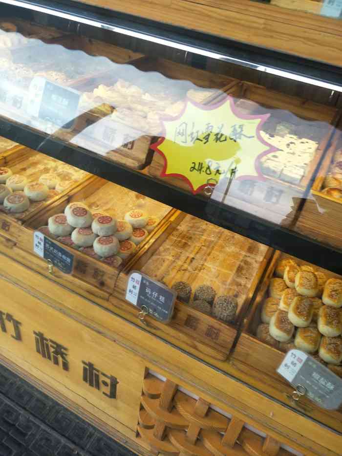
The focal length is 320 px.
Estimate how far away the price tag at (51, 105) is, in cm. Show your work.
Edge pixels: (28, 93), (78, 113)
Actual size ~ 9.8 cm
Size in the image = sqrt((78 - 28)**2 + (113 - 93)**2) = 54 px
Distance from the camera = focal length * actual size / size in the image = 320 * 9.8 / 54 = 58.1 cm
